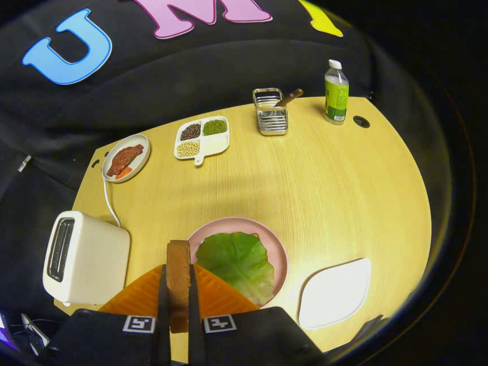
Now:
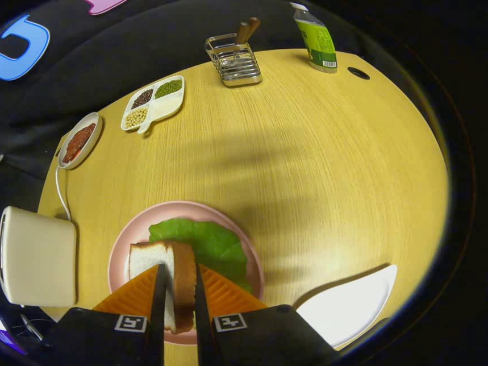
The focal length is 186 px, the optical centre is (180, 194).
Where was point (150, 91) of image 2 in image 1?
[197, 126]
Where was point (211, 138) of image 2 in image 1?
[251, 175]
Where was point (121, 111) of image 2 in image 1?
[171, 139]
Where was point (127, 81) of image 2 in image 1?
[174, 110]
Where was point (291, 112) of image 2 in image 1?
[305, 161]
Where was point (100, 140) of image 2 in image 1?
[149, 161]
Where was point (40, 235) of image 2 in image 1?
[105, 237]
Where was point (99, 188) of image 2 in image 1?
[154, 203]
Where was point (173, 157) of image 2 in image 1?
[223, 185]
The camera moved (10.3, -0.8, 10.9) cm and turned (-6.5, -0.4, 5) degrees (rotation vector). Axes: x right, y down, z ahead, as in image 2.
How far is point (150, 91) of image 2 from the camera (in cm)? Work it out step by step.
In image 1: (197, 126)
Lens distortion: too large to triangulate
Depth by eye ≈ 37.9 cm
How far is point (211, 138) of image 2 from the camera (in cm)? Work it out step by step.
In image 1: (251, 175)
Lens distortion: too large to triangulate
Depth by eye ≈ 25.9 cm
